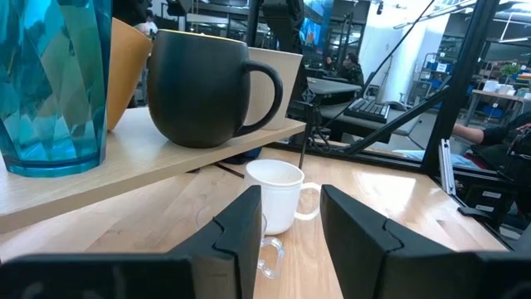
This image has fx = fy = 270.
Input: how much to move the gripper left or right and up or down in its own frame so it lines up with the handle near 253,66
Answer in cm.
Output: To center the handle near 253,66 on the tool axis, the gripper moves 2.4 centimeters to the left and 4.6 centimeters up.
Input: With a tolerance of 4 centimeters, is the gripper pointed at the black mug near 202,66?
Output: Nope
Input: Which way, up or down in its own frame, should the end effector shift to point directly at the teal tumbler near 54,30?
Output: Go up.
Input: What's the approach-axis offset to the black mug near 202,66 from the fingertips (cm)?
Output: Around 14.3 centimeters to go.
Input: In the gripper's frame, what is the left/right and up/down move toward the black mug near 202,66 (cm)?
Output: Go 6.6 centimeters to the left and 4.7 centimeters up.
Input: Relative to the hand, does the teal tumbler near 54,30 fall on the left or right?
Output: I'm going with left.
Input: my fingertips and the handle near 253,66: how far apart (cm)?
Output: Looks like 18.0 centimeters.
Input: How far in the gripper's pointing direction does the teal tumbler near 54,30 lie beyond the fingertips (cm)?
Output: I'd say 7.9 centimeters.
